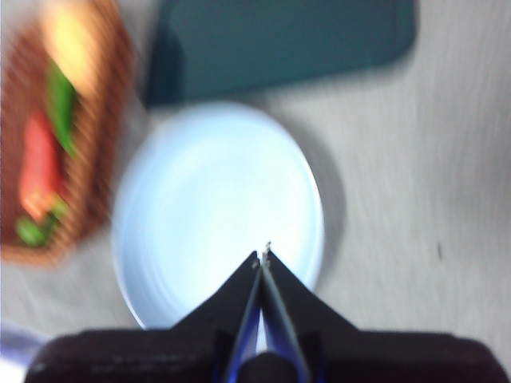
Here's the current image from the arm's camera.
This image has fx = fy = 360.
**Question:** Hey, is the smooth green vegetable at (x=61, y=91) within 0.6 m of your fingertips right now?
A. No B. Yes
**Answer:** B.

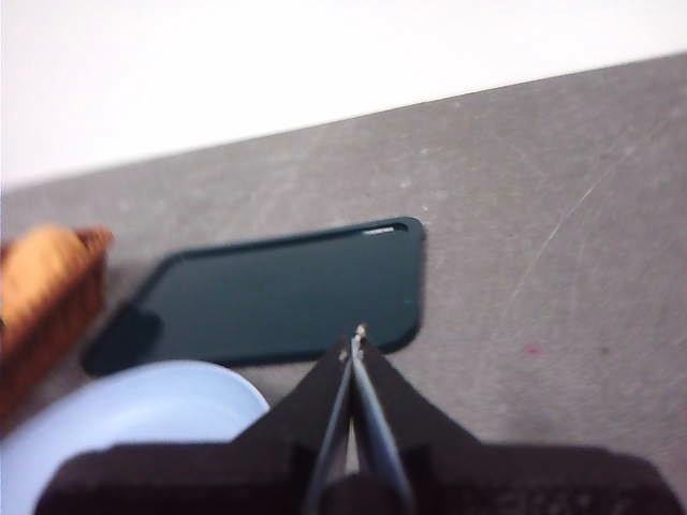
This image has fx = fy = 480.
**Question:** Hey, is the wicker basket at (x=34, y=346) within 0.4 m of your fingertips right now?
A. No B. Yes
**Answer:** B.

